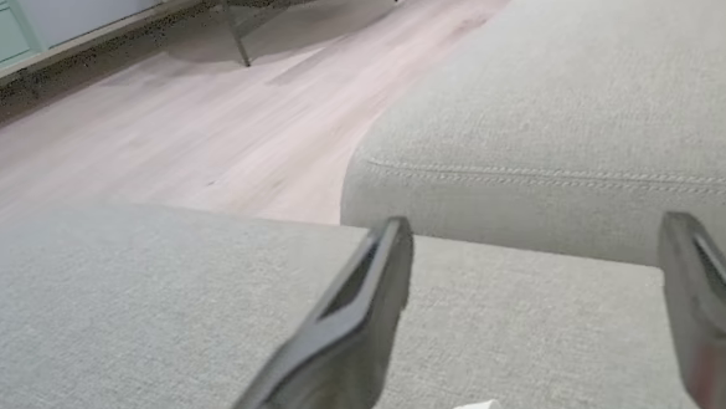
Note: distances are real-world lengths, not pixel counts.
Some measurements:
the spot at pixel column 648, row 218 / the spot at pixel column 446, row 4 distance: 82 inches.
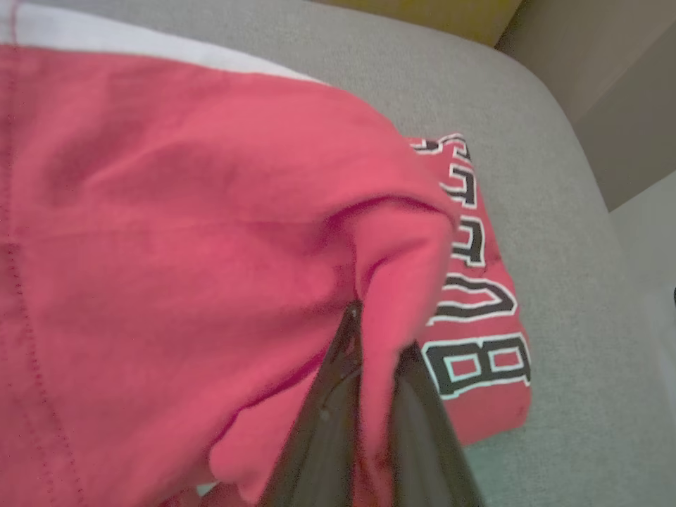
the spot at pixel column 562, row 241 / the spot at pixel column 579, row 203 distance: 2 inches.
